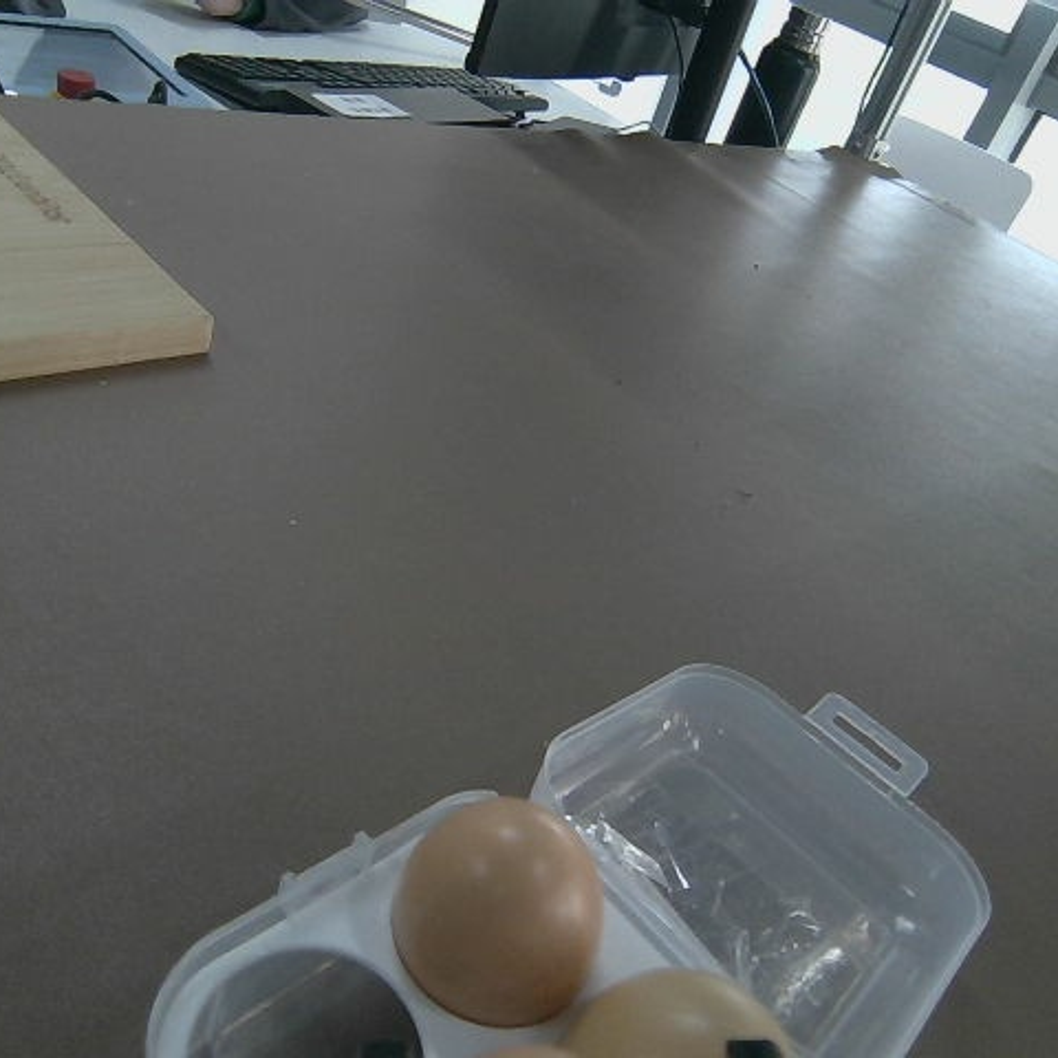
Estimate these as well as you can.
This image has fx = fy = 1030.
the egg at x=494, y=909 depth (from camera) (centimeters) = 20
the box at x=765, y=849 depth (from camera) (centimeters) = 29
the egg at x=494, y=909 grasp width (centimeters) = 4
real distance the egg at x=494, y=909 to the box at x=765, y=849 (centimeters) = 12
